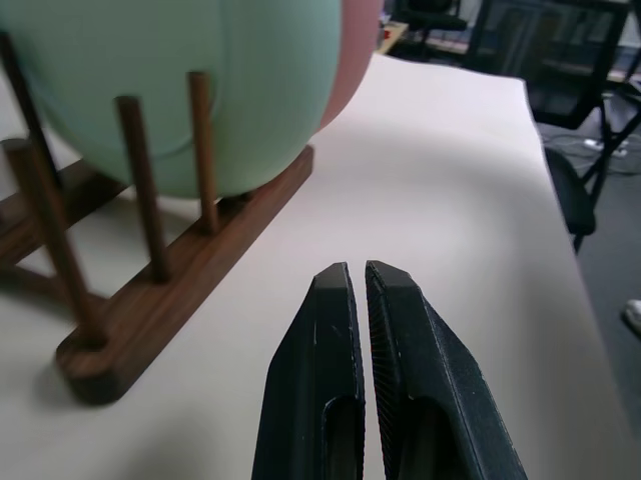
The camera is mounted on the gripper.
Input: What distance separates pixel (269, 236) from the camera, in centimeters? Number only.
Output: 23.8
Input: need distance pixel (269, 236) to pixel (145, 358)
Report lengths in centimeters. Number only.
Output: 10.5
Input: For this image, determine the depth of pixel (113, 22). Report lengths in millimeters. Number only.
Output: 163
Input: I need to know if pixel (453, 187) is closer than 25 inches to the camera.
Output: yes
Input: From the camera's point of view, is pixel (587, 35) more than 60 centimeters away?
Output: yes
